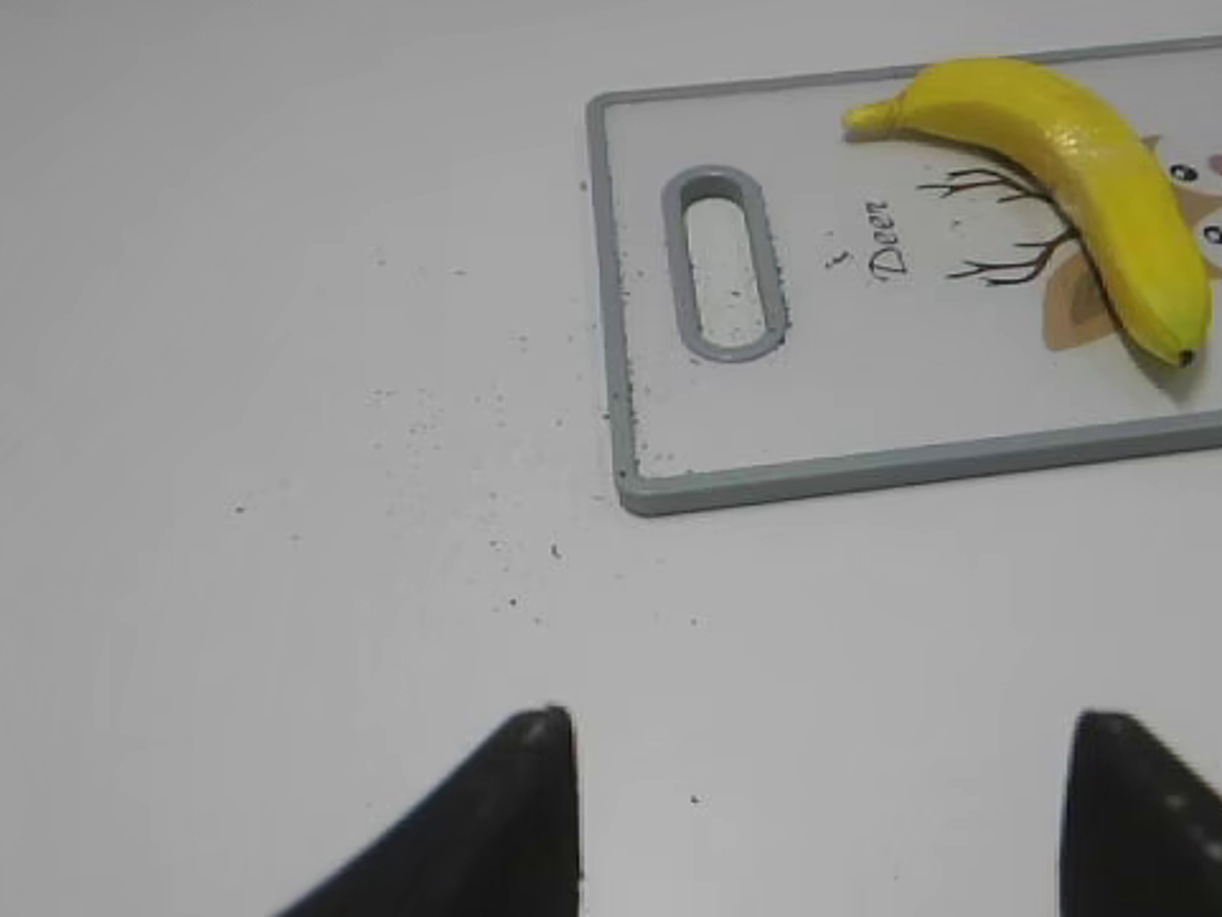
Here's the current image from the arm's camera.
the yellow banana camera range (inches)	17
